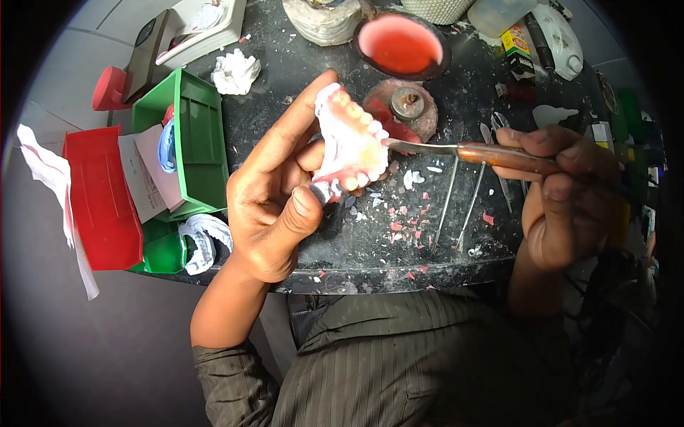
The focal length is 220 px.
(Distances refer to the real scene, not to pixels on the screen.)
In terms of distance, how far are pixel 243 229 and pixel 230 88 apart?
20.1 cm

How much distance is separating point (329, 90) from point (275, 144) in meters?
0.043

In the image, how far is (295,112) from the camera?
10.9cm

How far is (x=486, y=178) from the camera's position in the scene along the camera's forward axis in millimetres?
227

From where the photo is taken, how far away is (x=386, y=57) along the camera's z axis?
0.404ft

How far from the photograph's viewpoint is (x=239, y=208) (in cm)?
13.1

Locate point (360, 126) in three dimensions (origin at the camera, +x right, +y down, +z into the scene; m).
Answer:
(0.013, -0.059, 0.122)

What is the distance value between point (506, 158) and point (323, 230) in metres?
0.205

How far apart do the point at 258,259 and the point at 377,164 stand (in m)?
0.096

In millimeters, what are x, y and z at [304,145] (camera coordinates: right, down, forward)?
(-25, -60, 154)

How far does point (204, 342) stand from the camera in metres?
0.243

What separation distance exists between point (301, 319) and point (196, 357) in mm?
221

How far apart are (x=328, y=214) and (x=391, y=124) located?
0.123m

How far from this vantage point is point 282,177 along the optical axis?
5.95 inches

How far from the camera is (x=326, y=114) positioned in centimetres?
11.6

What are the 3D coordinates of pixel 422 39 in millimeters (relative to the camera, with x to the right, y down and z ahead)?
(64, -141, 112)

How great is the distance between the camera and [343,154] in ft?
0.441

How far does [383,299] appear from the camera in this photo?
0.996ft
